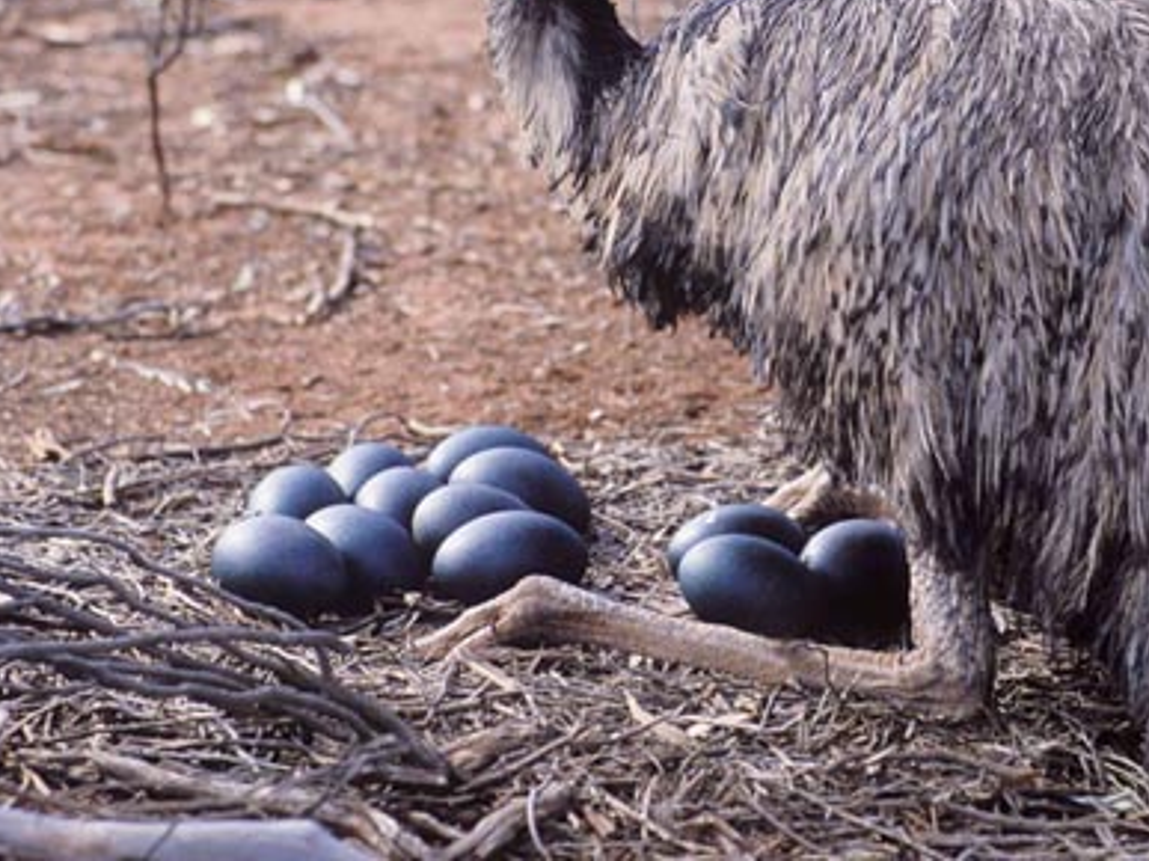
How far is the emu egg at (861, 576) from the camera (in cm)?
444.9
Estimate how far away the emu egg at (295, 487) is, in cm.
474.6
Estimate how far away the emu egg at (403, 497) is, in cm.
476.6
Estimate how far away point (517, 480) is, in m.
4.781
